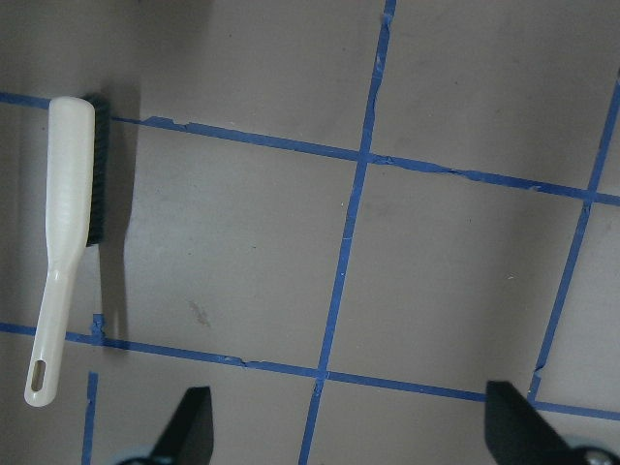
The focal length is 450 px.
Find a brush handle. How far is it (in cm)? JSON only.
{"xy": [72, 115], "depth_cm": 39.2}
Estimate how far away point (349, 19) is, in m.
0.422
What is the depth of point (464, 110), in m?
0.440
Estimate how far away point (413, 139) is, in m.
0.445
